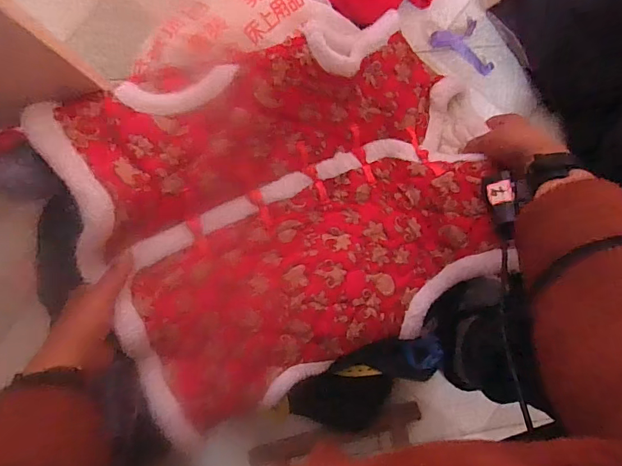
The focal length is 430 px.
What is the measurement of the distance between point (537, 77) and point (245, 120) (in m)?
0.462

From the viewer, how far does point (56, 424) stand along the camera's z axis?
13.80 inches

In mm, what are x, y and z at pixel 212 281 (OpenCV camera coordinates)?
(-117, 58, 526)

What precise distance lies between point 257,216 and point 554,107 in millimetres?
477

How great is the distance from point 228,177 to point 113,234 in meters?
0.140

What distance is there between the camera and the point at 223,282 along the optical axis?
20.81 inches

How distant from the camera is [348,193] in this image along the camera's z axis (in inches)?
22.20

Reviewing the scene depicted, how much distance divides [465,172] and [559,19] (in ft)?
1.031

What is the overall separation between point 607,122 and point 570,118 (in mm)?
68

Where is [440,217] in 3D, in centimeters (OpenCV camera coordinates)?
(16.3, -1.9, 52.7)

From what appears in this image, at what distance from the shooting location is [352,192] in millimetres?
565

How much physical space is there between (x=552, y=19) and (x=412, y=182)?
344 millimetres

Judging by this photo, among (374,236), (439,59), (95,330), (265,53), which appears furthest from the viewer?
(439,59)

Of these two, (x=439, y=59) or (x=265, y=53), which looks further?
(x=439, y=59)

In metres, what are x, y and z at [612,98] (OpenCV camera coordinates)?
(0.397, -0.178, 0.536)

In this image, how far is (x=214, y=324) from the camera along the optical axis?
1.732 ft

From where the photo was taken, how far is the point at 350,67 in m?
0.510

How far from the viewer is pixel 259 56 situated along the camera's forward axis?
490 millimetres

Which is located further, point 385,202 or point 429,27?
point 429,27

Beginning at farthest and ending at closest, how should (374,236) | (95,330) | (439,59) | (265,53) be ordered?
(439,59), (374,236), (265,53), (95,330)

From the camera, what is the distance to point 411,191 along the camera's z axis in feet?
1.813

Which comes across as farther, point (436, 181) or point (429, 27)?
point (429, 27)

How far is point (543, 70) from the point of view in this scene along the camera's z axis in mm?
633
